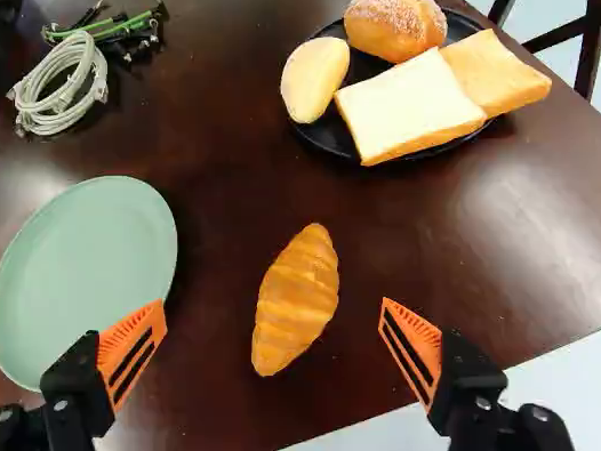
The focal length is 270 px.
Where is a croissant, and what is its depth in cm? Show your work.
Position in the image: (296, 300)
Edges: (286, 366), (310, 224)
Size in the image = √((310 − 286)² + (366 − 224)²) = 144 px
Real size ≈ 12.8 cm
Depth = focal length × real size ÷ size in the image = 270 × 12.8 ÷ 144 = 24.0 cm
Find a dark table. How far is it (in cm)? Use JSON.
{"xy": [226, 445], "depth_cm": 23.3}
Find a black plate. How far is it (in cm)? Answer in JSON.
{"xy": [330, 134], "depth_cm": 32.0}
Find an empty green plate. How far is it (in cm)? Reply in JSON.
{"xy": [85, 272], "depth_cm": 32.7}
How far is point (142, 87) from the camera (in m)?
0.447
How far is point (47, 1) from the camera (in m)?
0.670
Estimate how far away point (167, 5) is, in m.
0.521
